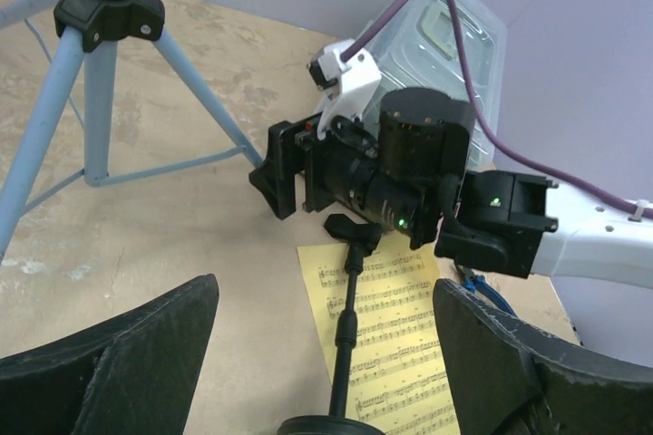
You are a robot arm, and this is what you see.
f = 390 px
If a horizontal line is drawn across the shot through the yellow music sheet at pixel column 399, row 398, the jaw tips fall above it.
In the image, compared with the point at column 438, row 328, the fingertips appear higher.
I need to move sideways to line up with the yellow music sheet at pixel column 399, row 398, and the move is 8 cm right.
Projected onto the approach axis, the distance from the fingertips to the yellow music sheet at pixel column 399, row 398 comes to 8 cm.
